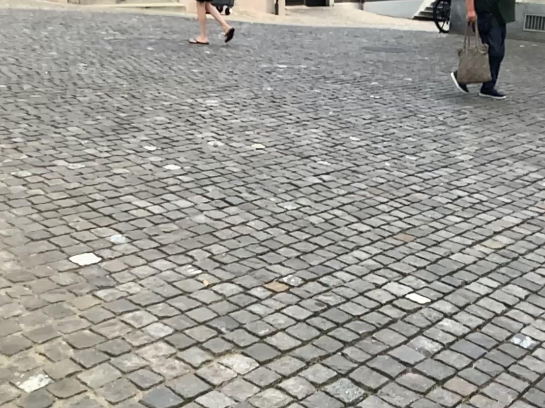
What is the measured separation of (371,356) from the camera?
276cm

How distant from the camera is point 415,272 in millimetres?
3510

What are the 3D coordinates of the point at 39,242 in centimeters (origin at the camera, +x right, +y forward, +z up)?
(-103, 354, -17)

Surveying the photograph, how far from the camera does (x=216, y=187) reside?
4485 millimetres

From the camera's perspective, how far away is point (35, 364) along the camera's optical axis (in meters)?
2.57

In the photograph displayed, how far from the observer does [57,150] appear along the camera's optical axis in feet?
16.4

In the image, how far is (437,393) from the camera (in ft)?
8.44

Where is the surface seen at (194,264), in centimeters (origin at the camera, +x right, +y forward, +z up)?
(-34, 342, -26)

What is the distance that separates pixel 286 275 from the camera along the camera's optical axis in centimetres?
337

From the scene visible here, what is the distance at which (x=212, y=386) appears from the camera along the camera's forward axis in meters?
2.50

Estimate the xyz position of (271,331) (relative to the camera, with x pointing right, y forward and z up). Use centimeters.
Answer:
(0, 288, -47)

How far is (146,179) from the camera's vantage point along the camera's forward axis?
4522 millimetres

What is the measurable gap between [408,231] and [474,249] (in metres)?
0.36
